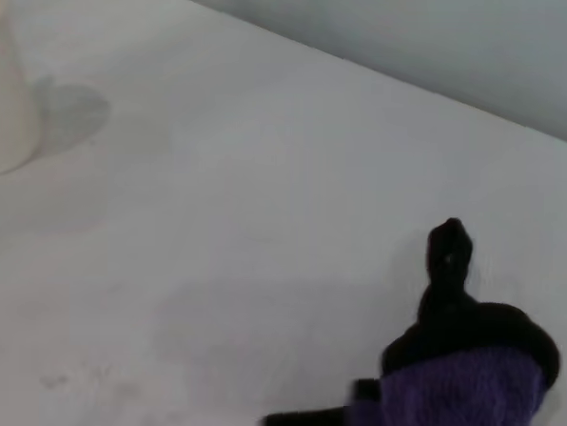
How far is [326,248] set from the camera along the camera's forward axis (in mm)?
276

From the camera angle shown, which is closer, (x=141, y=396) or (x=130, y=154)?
(x=141, y=396)

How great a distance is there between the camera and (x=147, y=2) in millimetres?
430

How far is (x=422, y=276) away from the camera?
0.265 meters

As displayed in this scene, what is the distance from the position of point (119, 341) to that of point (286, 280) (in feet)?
0.253

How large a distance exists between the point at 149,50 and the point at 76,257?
0.563 feet

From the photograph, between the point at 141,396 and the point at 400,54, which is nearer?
the point at 141,396

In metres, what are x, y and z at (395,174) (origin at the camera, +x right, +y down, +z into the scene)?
(0.059, -0.020, 0.304)

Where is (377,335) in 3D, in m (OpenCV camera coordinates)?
(0.040, 0.052, 0.247)

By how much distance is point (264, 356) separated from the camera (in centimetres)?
24.2

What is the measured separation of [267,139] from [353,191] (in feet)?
0.202

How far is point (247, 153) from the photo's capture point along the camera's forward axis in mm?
319

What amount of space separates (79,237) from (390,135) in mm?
174

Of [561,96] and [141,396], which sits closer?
[141,396]

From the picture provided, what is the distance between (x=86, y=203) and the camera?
0.302 m

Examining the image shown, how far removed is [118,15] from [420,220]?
27.2 centimetres

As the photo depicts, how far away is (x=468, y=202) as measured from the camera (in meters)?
0.292

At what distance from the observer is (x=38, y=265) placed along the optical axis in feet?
0.914

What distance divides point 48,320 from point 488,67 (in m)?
0.277

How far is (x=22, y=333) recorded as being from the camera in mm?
255

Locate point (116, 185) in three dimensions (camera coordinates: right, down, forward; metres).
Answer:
(-0.089, -0.015, 0.309)
